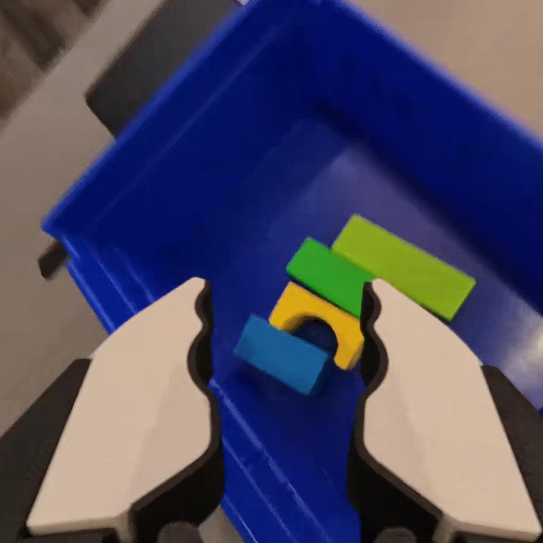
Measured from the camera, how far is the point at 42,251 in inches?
16.04

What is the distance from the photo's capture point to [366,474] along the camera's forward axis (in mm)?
67

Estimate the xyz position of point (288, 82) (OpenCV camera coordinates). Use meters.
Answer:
(0.014, -0.128, 0.304)

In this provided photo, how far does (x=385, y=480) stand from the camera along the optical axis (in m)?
0.06

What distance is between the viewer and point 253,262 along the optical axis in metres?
0.32

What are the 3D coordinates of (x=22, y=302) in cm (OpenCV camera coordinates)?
(-23.2, 3.3, 40.3)

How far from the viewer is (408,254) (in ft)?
0.88

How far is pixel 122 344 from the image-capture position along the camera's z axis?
0.10 m

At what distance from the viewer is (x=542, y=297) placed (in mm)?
247

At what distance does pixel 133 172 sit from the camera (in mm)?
280

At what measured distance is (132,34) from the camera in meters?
0.43
